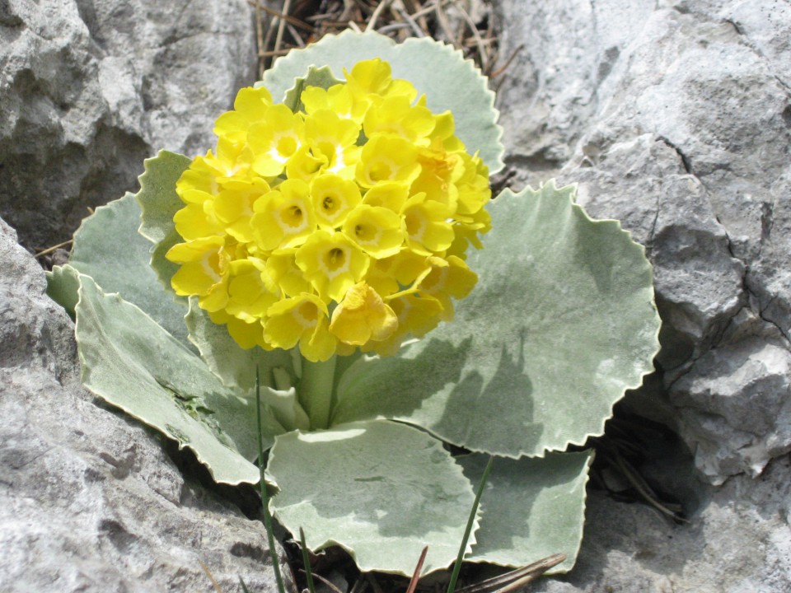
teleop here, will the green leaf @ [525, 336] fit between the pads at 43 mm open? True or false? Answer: false
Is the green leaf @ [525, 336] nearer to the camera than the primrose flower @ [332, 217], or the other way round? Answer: the primrose flower
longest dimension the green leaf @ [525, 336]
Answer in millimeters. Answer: 91 mm
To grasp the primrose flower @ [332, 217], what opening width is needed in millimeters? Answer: 75 mm
